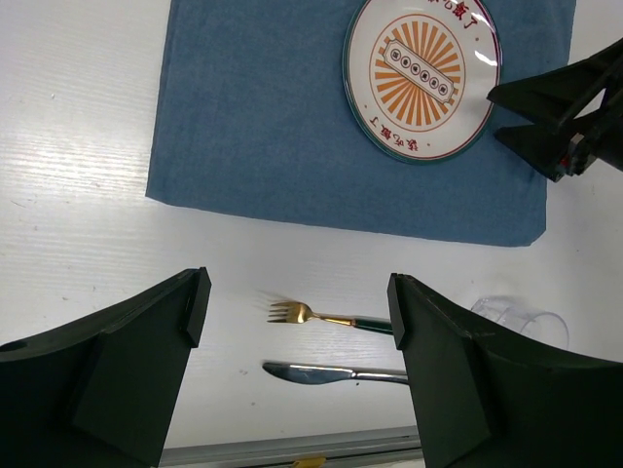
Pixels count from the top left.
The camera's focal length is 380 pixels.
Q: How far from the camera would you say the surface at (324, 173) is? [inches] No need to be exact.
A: Roughly 16 inches.
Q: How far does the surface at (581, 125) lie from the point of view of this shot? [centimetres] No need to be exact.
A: Roughly 39 centimetres.
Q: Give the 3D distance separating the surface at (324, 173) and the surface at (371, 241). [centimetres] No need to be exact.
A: Roughly 10 centimetres.
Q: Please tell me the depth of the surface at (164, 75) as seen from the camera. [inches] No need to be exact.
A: Roughly 14 inches.
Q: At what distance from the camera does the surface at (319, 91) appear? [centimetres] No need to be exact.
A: Roughly 39 centimetres.
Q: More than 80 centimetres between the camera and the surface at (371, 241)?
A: Nope.
